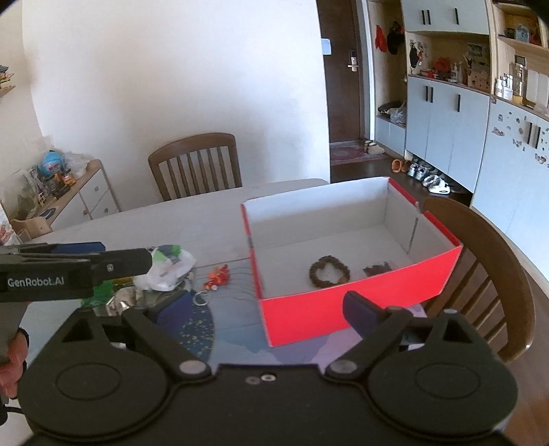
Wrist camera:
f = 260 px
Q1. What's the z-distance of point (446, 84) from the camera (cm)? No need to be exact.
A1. 142 centimetres

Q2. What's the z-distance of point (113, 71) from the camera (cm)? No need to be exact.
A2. 90 centimetres

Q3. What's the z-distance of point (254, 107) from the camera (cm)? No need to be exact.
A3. 119 centimetres

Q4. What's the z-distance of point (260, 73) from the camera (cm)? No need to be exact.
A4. 109 centimetres

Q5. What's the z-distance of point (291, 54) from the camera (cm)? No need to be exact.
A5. 104 centimetres

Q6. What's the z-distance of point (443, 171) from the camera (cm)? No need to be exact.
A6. 182 centimetres

